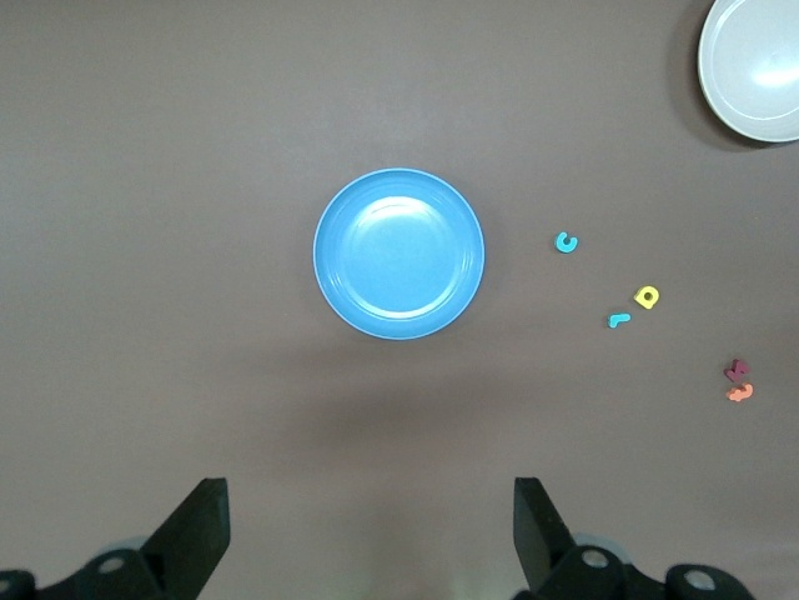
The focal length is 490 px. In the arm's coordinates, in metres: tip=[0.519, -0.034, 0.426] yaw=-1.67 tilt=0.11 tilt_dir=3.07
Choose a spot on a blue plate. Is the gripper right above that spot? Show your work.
Blue plate: at (397, 243)
Where the gripper would land: (393, 287)
Error right in the image ≈ 0.007 m
Error up in the image ≈ 0.053 m
Image right, in the arm's axes = (cos(yaw), sin(yaw)) = (cos(-1.67), sin(-1.67)) = (-0.099, -0.995)
Image up, in the arm's axes = (-sin(yaw), cos(yaw)) = (0.995, -0.099)
Move = error right × image right + error up × image up = 0.007 × (-0.099, -0.995) + 0.053 × (0.995, -0.099) = (0.052, -0.012) m
Goal = tip + move = (0.519, -0.034) + (0.052, -0.012) = (0.571, -0.046) m
Distance to move = √(0.052² + (-0.012)²) = 0.053 m
Lined up (within 0.02 m)? 0.053 ≥ 0.02, so no
